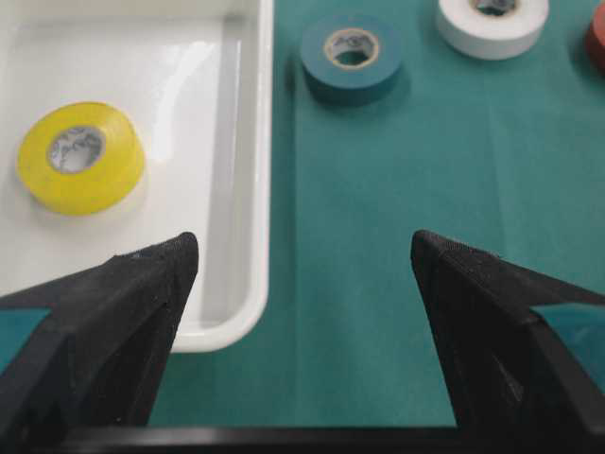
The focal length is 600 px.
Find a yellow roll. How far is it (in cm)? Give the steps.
Pixel: (80, 156)
Edge pixels: (33, 193), (131, 123)
Apparent size = sqrt((131 - 33)^2 + (193 - 123)^2) = 120 px
Real size: about 7.3 cm
Depth = focal length * real size / apparent size = 600 * 7.3 / 120 = 36.5 cm
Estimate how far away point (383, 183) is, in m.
0.379
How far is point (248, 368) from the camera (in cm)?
32.6
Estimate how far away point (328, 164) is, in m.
0.388
